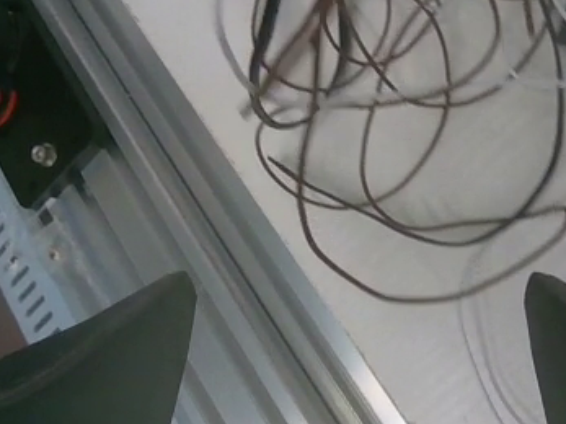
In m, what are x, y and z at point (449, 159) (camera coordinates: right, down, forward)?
(0.073, -0.024, 0.273)

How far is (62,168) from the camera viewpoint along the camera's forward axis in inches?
14.49

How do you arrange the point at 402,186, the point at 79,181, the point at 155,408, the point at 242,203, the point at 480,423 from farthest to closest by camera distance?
1. the point at 79,181
2. the point at 242,203
3. the point at 402,186
4. the point at 480,423
5. the point at 155,408

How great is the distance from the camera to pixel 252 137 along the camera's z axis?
322 mm

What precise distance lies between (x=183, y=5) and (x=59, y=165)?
0.112 metres

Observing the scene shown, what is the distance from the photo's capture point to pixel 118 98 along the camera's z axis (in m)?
0.362

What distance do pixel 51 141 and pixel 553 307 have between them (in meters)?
0.313

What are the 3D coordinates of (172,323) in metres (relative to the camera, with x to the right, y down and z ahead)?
(-0.024, 0.024, 0.141)

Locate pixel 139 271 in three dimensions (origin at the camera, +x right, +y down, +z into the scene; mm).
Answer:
(-75, 31, 349)

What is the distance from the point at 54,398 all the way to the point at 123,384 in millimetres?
25

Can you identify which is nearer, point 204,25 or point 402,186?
point 402,186

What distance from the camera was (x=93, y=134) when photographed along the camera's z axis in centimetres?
36.0

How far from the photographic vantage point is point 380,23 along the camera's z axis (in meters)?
0.293

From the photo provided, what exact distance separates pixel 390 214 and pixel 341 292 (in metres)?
0.043

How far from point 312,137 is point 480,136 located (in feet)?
0.264

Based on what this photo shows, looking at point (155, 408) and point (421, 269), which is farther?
point (421, 269)

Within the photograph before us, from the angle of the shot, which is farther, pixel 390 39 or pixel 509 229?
pixel 390 39

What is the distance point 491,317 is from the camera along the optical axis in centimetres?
25.8

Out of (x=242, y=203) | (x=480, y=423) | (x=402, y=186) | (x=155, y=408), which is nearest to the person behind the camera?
(x=155, y=408)

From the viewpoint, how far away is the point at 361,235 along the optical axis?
290 mm

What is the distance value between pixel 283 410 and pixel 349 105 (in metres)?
0.147

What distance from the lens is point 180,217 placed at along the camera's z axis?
0.338 meters

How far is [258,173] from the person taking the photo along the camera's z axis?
0.318m
